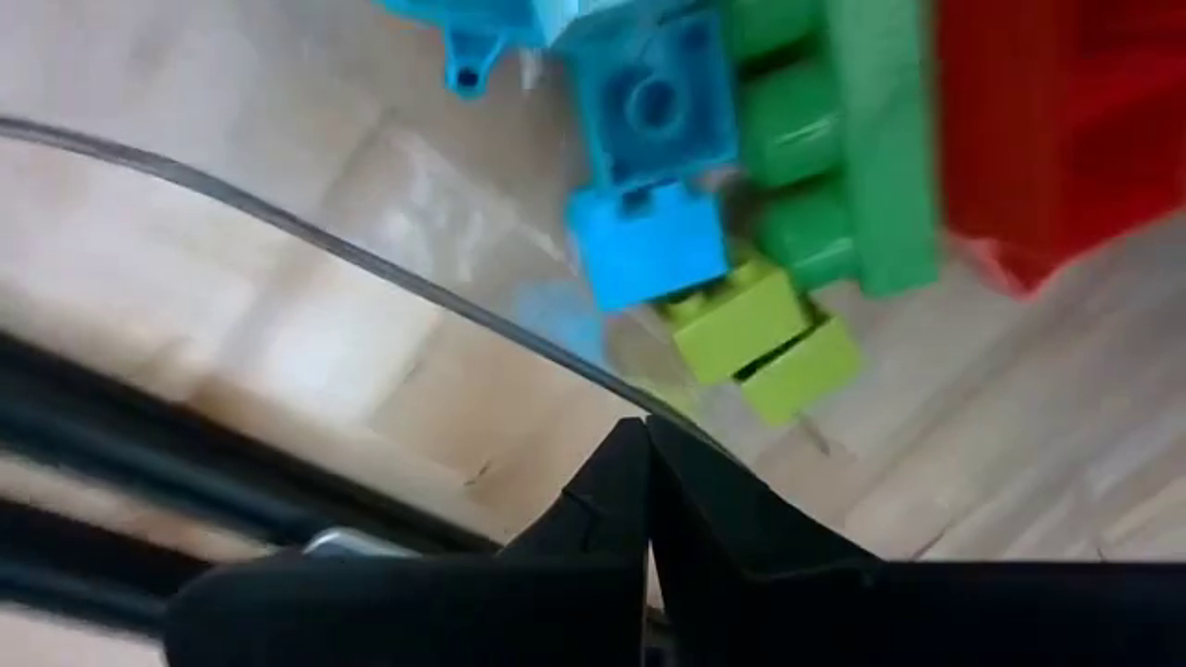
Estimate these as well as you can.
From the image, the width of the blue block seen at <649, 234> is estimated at 3.7 cm.
